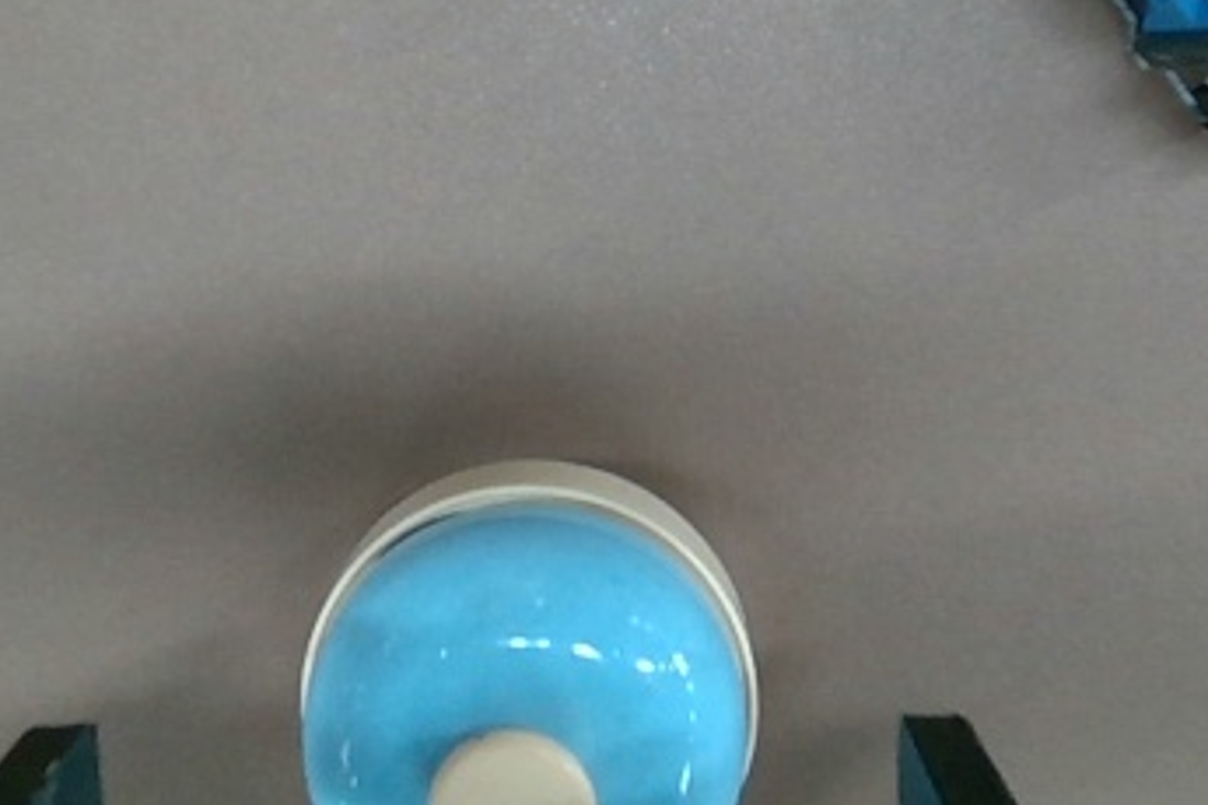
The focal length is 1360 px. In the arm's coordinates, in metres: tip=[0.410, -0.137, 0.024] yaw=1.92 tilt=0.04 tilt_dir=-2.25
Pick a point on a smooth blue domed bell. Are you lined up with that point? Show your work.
Smooth blue domed bell: at (530, 750)
Spot straight below the gripper: (499, 747)
Gap right in the image ≈ 0.004 m
Gap up in the image ≈ 0.003 m
Image right, in the arm's axes = (cos(yaw), sin(yaw)) = (cos(1.92), sin(1.92)) = (-0.342, 0.940)
Image up, in the arm's axes = (-sin(yaw), cos(yaw)) = (-0.940, -0.342)
Move = gap right · image right + gap up · image up = 0.004 · (-0.342, 0.940) + 0.003 · (-0.940, -0.342) = (-0.004, 0.003) m
Target = tip + move = (0.410, -0.137) + (-0.004, 0.003) = (0.406, -0.134) m
Distance to move = √((-0.004)² + 0.003²) = 0.005 m
Lined up (within 0.02 m)? 0.005 < 0.02, so yes
